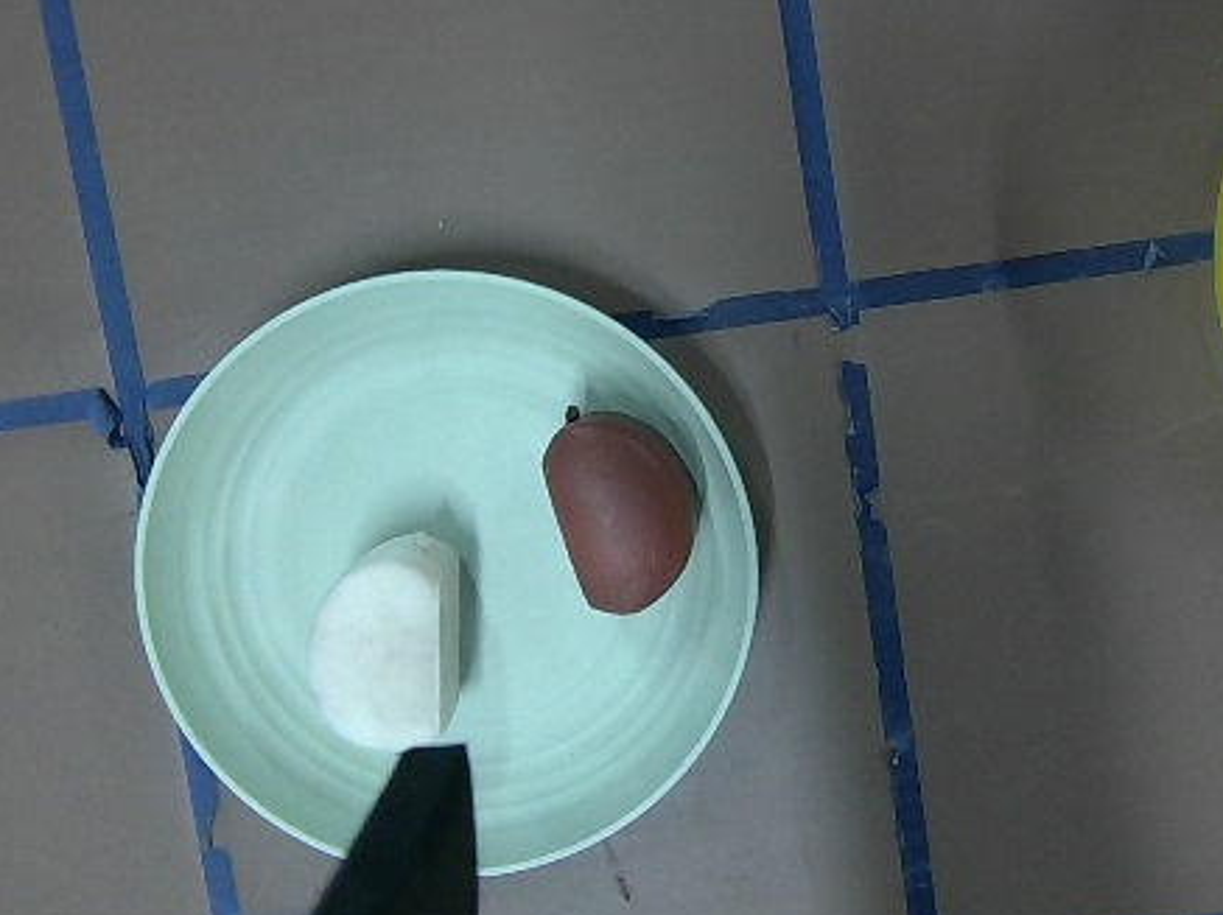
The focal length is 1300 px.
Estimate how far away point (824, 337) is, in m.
0.442
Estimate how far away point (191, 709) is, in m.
0.424
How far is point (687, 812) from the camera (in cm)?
45.6
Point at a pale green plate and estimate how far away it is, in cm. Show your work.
Position in the image: (401, 401)
Edges: (142, 529), (755, 608)
Size in the image = sqrt((755 - 142)^2 + (608 - 529)^2) = 618 px
Real size: about 20.0 cm
Distance = focal length * real size / size in the image = 1300 * 20.0 / 618 = 42.1 cm
